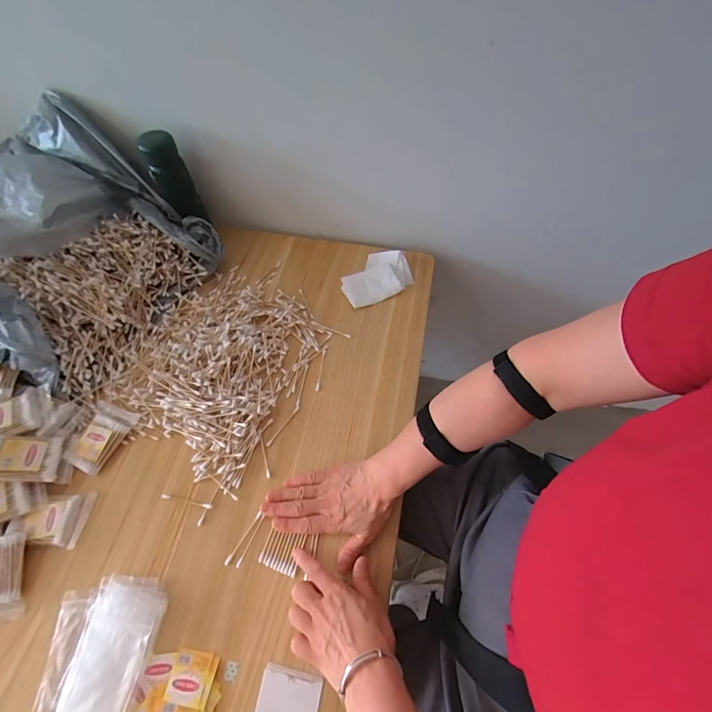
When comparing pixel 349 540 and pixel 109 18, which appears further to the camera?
pixel 109 18

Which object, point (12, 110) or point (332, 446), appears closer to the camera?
point (332, 446)

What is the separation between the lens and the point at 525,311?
71.1 centimetres

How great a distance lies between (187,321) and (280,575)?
15.20 inches

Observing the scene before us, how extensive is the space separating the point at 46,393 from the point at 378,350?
18.23 inches

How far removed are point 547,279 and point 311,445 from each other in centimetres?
48.7

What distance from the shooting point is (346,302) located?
59.6 centimetres

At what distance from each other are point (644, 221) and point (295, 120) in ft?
1.600

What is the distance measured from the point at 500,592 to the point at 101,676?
1.318 ft

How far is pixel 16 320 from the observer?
482 mm

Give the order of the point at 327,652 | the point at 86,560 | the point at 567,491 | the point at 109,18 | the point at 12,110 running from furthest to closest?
1. the point at 12,110
2. the point at 109,18
3. the point at 86,560
4. the point at 327,652
5. the point at 567,491

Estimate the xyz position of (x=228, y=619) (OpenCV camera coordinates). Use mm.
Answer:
(-141, 291, 405)

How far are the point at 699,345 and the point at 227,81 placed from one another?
1.943ft

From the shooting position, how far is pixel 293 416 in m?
0.515

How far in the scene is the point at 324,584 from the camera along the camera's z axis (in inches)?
15.44

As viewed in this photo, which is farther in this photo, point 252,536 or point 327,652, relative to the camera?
point 252,536

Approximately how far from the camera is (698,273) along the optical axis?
220 millimetres

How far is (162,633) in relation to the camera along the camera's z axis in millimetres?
392

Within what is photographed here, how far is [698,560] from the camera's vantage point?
6.38 inches

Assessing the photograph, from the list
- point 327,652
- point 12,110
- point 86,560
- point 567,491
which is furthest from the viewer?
point 12,110

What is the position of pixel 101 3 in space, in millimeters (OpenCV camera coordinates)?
(-327, -453, 473)

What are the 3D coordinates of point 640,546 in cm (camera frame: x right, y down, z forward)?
(14.2, 9.5, 18.3)

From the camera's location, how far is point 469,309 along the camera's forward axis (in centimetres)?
74.4
